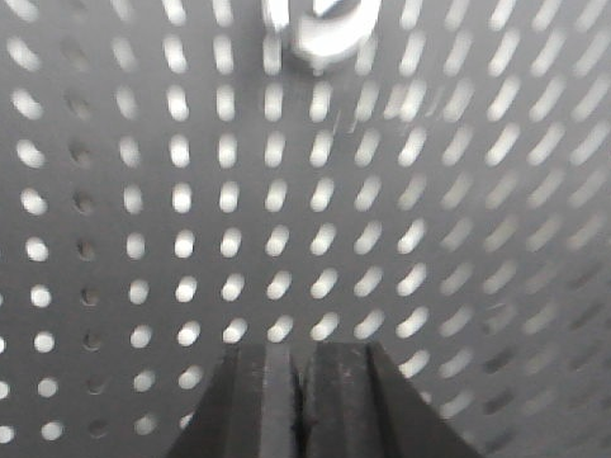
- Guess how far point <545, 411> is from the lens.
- roughly 0.231 m
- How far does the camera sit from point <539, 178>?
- roughly 0.220 m
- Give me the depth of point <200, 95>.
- roughly 0.197 m
